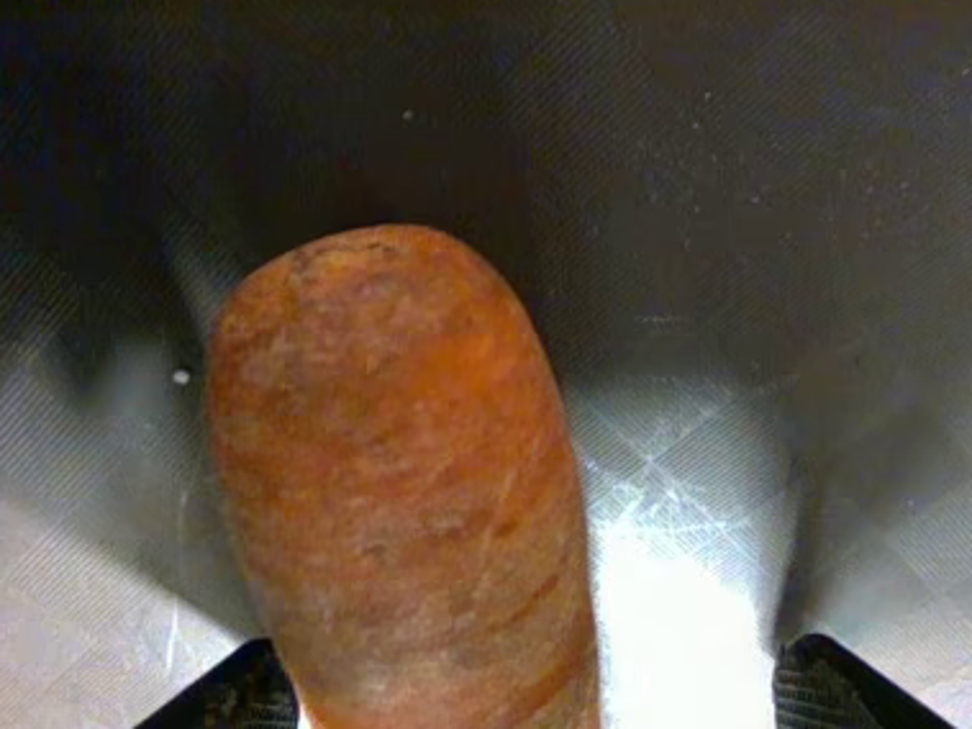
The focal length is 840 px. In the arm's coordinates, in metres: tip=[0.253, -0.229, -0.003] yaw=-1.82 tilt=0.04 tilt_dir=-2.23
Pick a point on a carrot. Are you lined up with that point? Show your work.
Carrot: at (391, 440)
Spot straight below the gripper: (529, 681)
Gap right in the image ≈ -0.011 m
Gap up in the image ≈ 0.042 m
Image right, in the arm's axes = (cos(yaw), sin(yaw)) = (cos(-1.82), sin(-1.82)) = (-0.247, -0.969)
Image up, in the arm's axes = (-sin(yaw), cos(yaw)) = (0.969, -0.247)
Move = gap right × image right + gap up × image up = -0.011 × (-0.247, -0.969) + 0.042 × (0.969, -0.247) = (0.043, 0.000) m
Target = tip + move = (0.253, -0.229) + (0.043, 0.000) = (0.296, -0.229) m
Length of the move = √(0.043² + 0.000²) = 0.043 m
Lined up (within 0.02 m)? 0.043 ≥ 0.02, so no
